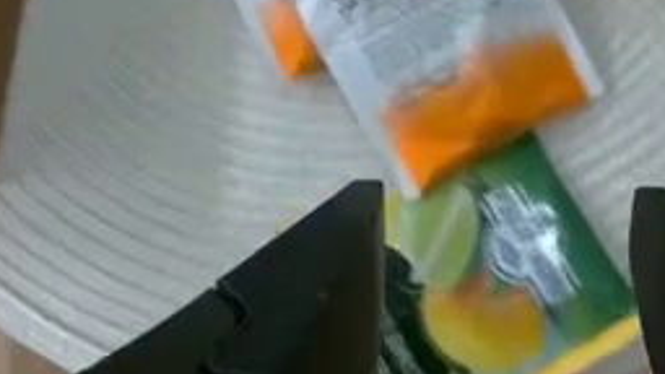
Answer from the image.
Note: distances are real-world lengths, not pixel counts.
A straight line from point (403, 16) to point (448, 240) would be 6.1 cm long.
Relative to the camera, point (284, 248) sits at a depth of 8.6 cm.
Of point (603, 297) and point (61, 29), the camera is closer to point (603, 297).
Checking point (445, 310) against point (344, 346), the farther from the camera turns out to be point (445, 310).
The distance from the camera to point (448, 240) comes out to 21.8 cm.
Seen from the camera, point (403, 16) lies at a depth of 22.5 cm.
